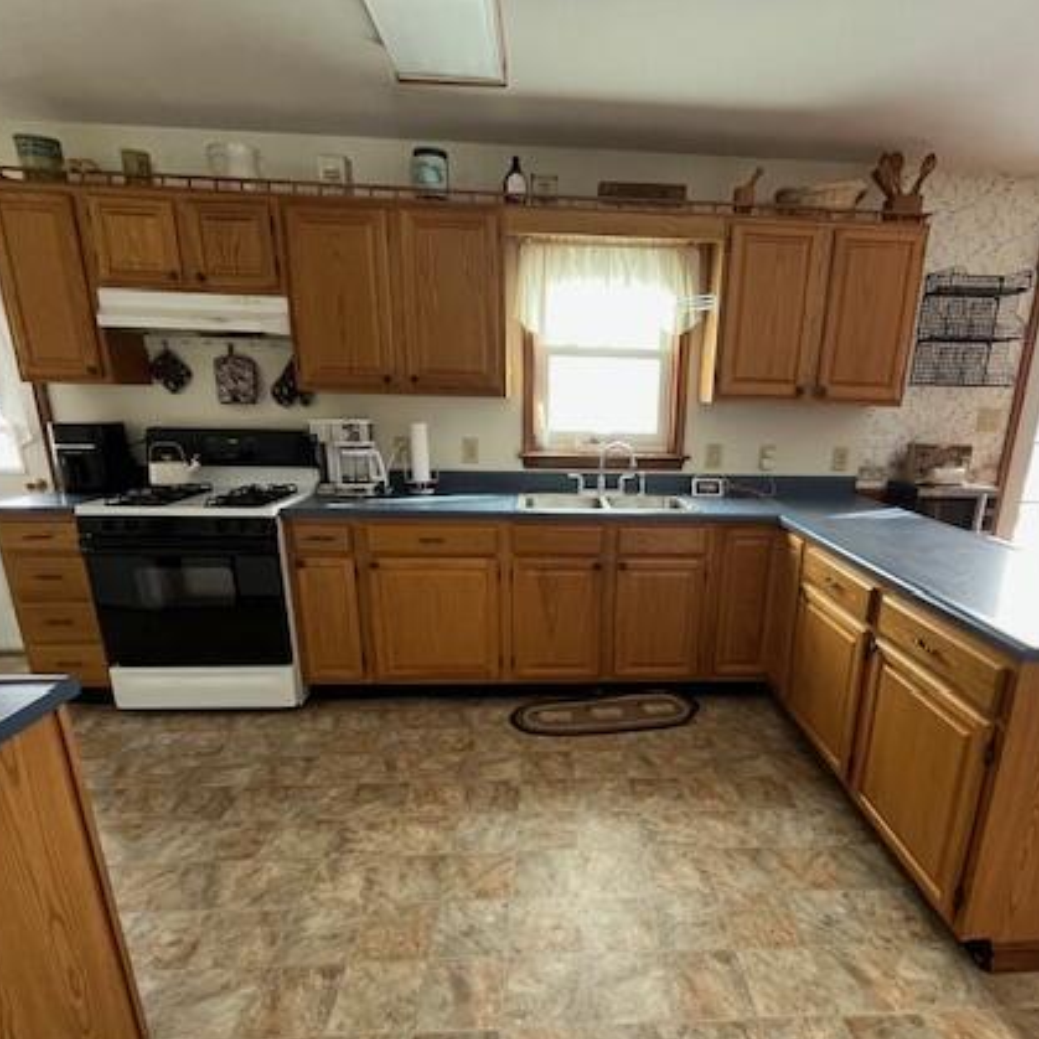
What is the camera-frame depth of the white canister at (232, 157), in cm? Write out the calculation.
Opposite edges: (205, 160), (259, 160)
Physical size across the view ~ 23.0 cm
Size in pixels = 259 - 205 = 54 px
Focal length ~ 650 px
Depth = focal length * physical size / size in pixels = 650 * 23.0 / 54 = 276.9 cm
